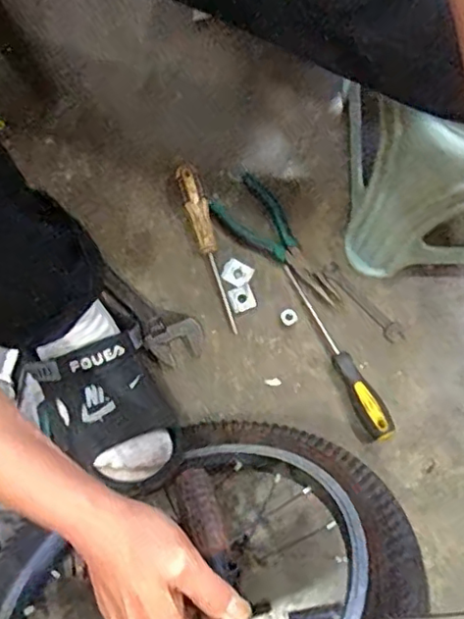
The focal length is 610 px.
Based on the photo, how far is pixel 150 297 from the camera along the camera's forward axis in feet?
2.356

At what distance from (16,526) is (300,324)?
1.268 ft

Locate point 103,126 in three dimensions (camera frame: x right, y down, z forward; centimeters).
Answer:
(-17.2, -24.6, 82.4)

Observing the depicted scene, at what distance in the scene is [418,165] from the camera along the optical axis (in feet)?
1.781

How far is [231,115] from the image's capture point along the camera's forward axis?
798 mm

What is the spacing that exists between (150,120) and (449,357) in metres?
0.491

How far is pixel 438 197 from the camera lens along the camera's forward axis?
558mm

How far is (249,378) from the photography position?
695 mm

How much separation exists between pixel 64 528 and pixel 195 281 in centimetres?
36.3

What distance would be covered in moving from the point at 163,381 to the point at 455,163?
380 millimetres

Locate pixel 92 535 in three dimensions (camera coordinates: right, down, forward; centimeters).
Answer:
(-9.3, 15.1, 41.0)

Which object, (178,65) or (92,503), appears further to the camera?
(178,65)

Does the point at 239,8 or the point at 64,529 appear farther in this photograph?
the point at 239,8

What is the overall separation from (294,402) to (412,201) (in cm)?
25.8

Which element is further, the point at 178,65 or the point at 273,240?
the point at 178,65

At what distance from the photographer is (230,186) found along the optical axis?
75.0cm

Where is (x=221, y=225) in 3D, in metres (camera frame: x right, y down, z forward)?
(-0.013, -0.102, 0.735)

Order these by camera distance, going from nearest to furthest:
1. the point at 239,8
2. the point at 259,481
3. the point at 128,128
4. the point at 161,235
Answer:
1. the point at 239,8
2. the point at 259,481
3. the point at 161,235
4. the point at 128,128

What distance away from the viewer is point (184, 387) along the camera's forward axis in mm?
691

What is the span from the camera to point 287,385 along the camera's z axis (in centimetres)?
69.2

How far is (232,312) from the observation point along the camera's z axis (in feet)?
2.326

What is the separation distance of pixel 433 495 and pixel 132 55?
66.2cm

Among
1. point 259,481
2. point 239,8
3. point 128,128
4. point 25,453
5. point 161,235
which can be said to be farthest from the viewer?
point 128,128
